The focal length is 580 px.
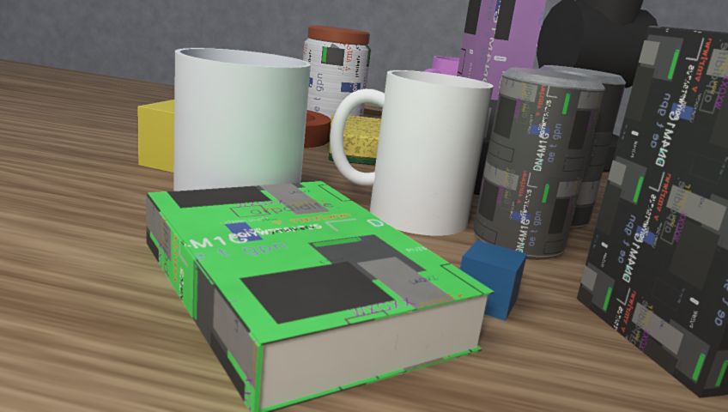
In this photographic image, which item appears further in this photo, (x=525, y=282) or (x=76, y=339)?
(x=525, y=282)

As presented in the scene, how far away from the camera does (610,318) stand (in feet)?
1.05

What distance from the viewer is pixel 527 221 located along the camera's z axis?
1.267 feet

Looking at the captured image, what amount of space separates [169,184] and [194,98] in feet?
0.38

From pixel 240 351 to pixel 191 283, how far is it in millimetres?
64

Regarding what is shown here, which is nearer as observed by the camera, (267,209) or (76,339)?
(76,339)

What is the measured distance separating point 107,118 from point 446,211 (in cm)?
42.2

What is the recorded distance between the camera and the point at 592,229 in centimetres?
47.6

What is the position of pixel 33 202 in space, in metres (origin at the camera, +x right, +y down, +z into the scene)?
(-0.223, -0.003, 0.393)

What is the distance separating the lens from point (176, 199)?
0.34 m

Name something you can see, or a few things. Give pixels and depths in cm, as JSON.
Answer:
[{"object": "cube", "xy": [495, 275], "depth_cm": 30.9}, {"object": "book", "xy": [308, 289], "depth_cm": 25.3}, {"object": "mug", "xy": [238, 118], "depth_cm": 36.5}, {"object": "jar", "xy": [336, 67], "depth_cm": 68.2}]

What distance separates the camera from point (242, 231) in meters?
0.30

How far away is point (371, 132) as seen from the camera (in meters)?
0.60

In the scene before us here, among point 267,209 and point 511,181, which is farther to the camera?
point 511,181

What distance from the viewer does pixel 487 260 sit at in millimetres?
313

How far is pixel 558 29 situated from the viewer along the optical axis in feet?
2.19

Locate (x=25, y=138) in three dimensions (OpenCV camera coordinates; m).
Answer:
(-0.310, -0.062, 0.534)

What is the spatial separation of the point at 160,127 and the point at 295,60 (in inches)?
5.38
